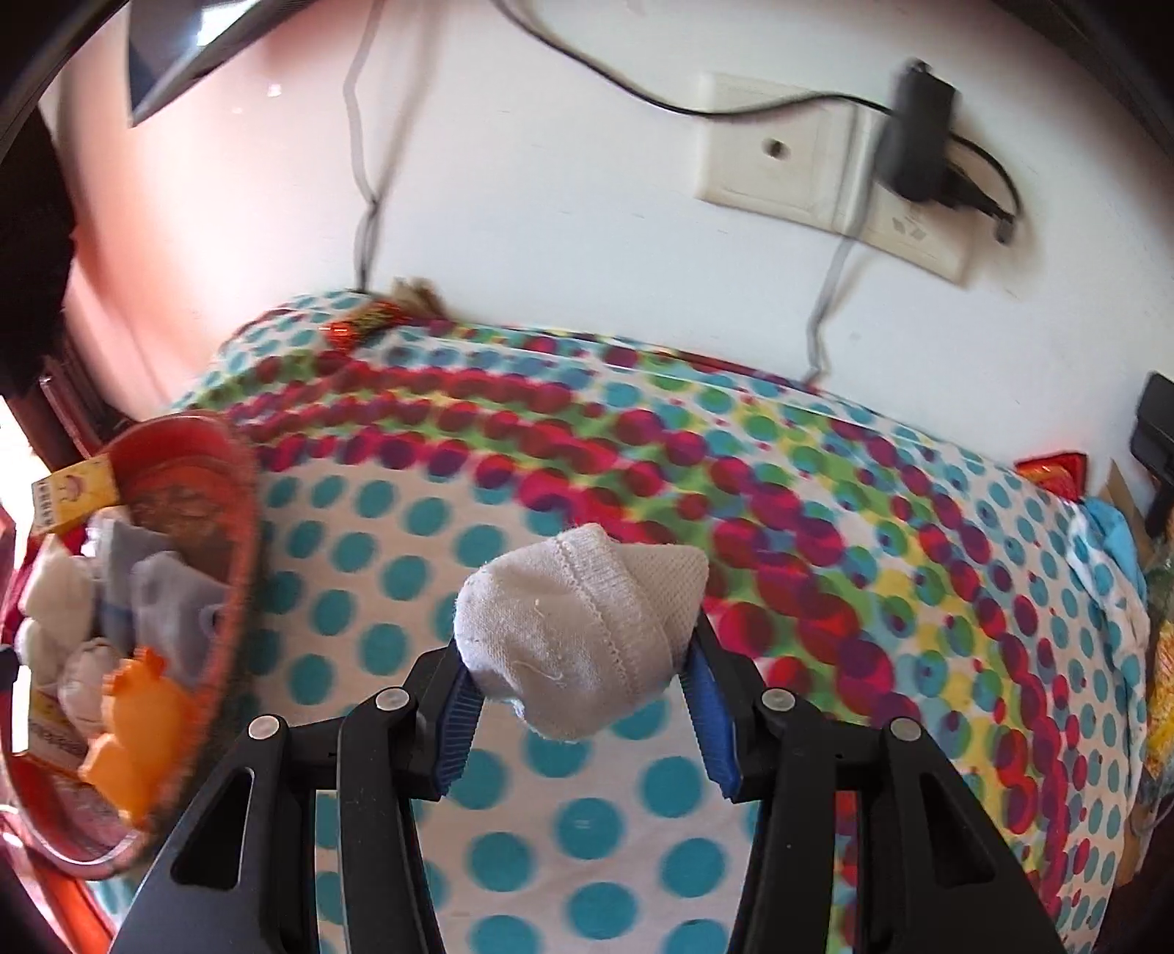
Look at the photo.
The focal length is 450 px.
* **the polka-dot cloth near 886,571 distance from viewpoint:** 188 millimeters
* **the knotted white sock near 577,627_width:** 53 millimeters
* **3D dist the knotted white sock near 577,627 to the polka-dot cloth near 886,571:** 181 millimeters
